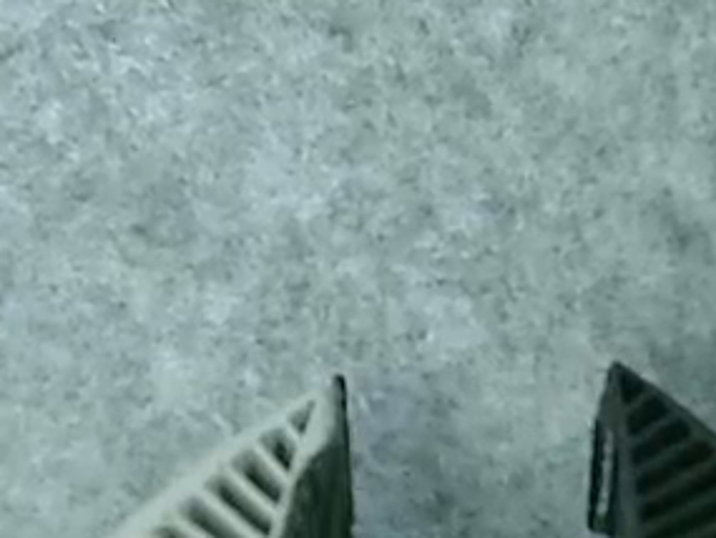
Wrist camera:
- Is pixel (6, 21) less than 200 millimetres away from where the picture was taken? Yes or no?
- yes
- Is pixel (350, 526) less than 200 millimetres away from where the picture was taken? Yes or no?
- yes
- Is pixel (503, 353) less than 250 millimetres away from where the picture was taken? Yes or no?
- yes
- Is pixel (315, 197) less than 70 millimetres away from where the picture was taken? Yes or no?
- no
